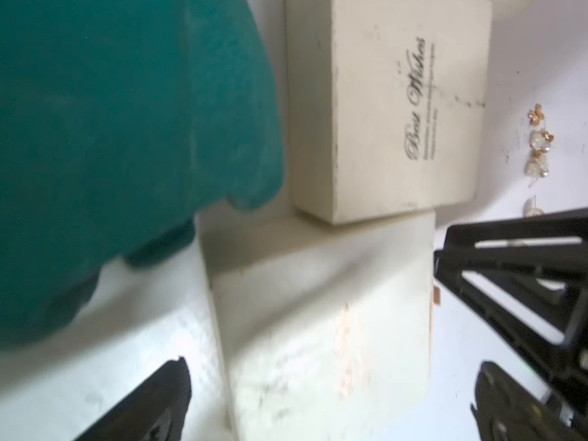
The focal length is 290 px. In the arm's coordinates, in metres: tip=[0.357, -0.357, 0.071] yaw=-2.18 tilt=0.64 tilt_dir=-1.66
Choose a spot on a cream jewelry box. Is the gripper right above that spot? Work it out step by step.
Cream jewelry box: pixel (322, 334)
Spot straight below the gripper: (313, 355)
Gap right in the picture ≈ 0.003 m
Gap up in the picture ≈ 0.006 m
Picture right, in the arm's axes = (cos(yaw), sin(yaw)) = (cos(-2.18), sin(-2.18)) = (-0.572, -0.820)
Picture up, in the arm's axes = (-sin(yaw), cos(yaw)) = (0.820, -0.572)
Move = gap right · picture right + gap up · picture up = 0.003 · (-0.572, -0.820) + 0.006 · (0.820, -0.572) = (0.003, -0.006) m
Target = tip + move = (0.357, -0.357) + (0.003, -0.006) = (0.360, -0.363) m
Length of the move = √(0.003² + (-0.006)²) = 0.007 m
Lined up (within 0.02 m)? 0.007 < 0.02, so yes
